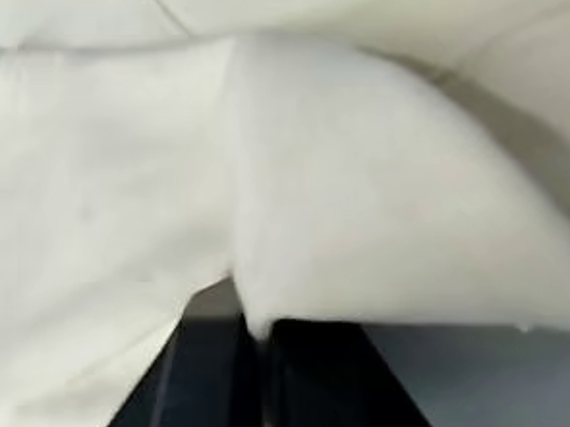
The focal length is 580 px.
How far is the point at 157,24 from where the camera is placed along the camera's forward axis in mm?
144

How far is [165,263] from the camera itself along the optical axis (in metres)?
0.107

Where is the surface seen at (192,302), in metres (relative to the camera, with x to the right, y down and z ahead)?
(-0.011, 0.011, 0.072)

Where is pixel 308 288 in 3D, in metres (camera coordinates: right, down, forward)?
(0.003, 0.009, 0.071)

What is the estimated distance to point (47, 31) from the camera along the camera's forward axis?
0.576 ft

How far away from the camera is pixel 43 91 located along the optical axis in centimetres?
15.2

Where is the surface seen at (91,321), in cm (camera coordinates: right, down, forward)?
(-3.7, 2.1, 11.4)

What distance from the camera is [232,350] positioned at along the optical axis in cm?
6.7

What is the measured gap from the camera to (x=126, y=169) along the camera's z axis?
121 millimetres

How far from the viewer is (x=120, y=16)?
155 mm

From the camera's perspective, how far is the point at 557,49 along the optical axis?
0.274 ft

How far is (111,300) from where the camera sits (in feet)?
0.369
